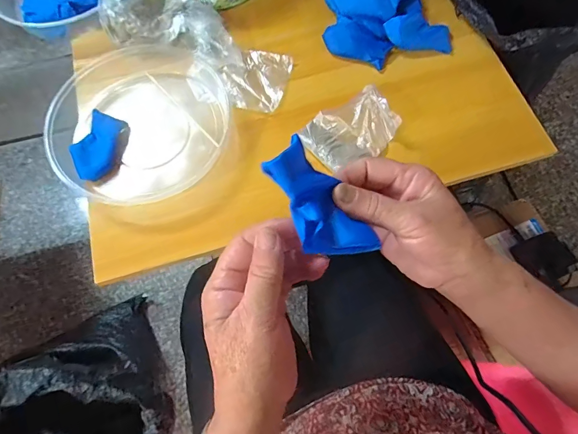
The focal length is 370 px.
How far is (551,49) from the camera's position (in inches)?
19.38

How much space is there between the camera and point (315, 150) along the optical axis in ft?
1.551

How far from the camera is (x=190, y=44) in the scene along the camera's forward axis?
0.533 m

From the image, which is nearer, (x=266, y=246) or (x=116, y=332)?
(x=266, y=246)

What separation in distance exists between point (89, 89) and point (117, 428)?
62.5 centimetres

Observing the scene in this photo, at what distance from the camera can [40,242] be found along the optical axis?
100.2 centimetres

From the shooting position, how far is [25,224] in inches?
40.45

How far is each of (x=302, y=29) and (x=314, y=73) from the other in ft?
0.295

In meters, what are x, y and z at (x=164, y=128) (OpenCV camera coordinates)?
(-0.174, -0.124, 0.513)

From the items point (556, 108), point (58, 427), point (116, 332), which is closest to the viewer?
point (58, 427)

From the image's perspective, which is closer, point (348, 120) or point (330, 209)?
point (330, 209)

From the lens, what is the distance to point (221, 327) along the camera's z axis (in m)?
0.222

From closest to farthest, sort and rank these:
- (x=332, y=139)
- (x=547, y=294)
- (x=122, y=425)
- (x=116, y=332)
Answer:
(x=547, y=294) < (x=332, y=139) < (x=122, y=425) < (x=116, y=332)

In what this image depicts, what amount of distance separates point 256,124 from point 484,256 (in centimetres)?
34.1

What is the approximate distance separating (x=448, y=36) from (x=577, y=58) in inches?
35.85

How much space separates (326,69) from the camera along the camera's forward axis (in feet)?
1.731

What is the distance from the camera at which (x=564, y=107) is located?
109.4 cm

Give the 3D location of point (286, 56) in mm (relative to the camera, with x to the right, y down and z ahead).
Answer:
(-4, -235, 535)

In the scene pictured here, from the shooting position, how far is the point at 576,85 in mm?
1109

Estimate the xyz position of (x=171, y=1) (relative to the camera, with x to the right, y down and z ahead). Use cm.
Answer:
(-17.8, -32.7, 55.7)

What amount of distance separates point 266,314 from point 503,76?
49.6 cm

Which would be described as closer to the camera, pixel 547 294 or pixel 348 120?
pixel 547 294

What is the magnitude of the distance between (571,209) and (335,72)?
0.841 m
